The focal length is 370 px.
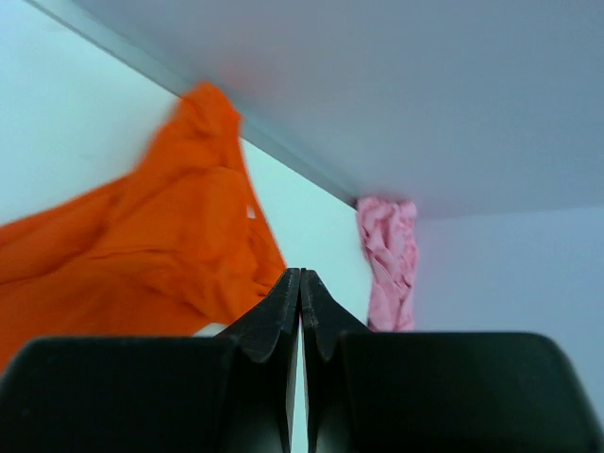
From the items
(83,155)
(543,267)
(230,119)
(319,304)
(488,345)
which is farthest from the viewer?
(543,267)

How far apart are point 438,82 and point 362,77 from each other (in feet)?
0.205

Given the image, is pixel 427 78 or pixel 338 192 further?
pixel 338 192

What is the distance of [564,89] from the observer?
0.287 m

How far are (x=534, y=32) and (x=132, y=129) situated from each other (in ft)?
1.039

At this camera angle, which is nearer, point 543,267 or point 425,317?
point 543,267

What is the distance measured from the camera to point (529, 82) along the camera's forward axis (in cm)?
28.7

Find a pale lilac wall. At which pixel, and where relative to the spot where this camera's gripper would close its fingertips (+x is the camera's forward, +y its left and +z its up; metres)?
(425, 94), offset (0.177, -0.111, 0.136)

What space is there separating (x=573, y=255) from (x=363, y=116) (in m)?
0.352

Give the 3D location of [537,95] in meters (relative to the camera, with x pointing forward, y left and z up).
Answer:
(0.300, -0.195, 0.105)

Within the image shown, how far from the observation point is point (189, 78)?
368mm

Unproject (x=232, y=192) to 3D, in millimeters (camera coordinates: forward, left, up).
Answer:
(374, 66, 32)

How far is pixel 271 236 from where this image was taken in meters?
0.429

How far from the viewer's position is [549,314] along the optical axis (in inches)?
19.06

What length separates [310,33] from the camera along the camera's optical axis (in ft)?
0.925

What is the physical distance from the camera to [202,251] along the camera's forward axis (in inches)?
13.56

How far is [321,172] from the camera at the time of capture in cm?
52.2

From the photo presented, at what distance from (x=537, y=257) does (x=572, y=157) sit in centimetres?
18.9
